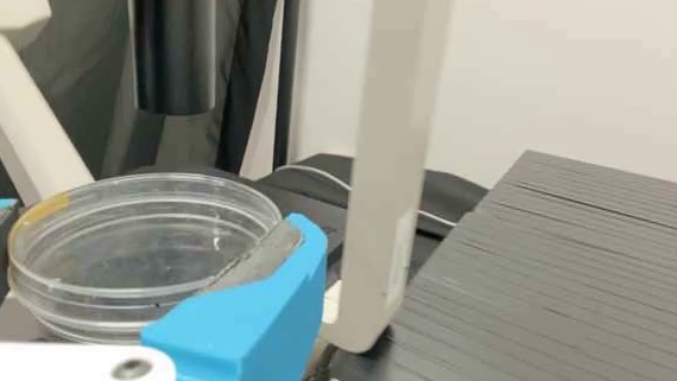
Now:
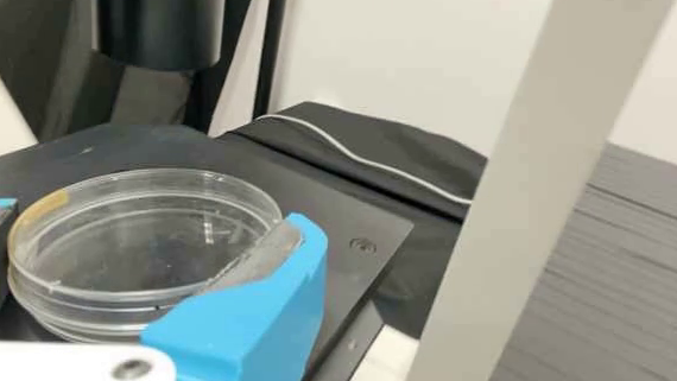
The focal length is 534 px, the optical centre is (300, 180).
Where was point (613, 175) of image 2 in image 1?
[569, 183]
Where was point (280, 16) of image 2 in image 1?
[291, 81]
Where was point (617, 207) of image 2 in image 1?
[563, 206]
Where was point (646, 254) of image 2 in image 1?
[578, 238]
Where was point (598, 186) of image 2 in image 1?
[550, 193]
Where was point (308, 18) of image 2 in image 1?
[315, 81]
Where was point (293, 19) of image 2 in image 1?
[302, 83]
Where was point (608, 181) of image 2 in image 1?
[562, 188]
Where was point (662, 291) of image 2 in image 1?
[582, 262]
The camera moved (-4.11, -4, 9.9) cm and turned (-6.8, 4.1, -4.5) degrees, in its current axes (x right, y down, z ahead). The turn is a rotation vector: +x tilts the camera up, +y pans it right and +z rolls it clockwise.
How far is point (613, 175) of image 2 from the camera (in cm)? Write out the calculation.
Same point in image 1: (569, 183)
Lens distortion: small
With the camera's turn undone = (569, 183) rotated by (6.8, -4.1, 4.5) degrees = (525, 139)
Shift in x = 525 − 613 = -88 px
Pixels from centre = 525 − 300 = 225 px
Depth = (focal length × move right − pixels from centre × move ahead) ÷ shift = (534 × (-4.11) − 225 × 9.9) ÷ (-88) = (-2194.74 − 2227.5) ÷ (-88) = -4422.24 ÷ (-88) = 50.3 cm
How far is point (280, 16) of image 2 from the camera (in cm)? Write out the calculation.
Same point in image 1: (291, 81)
Lens distortion: small
With the camera's turn undone = (291, 81) rotated by (6.8, -4.1, 4.5) degrees = (262, 11)
Shift in x = 262 − 280 = -18 px
Pixels from centre = 262 − 300 = -38 px
Depth = (focal length × move right − pixels from centre × move ahead) ÷ shift = (534 × (-4.11) − (-38) × 9.9) ÷ (-18) = (-2194.74 − (-376.2)) ÷ (-18) = -1818.54 ÷ (-18) = 101.0 cm
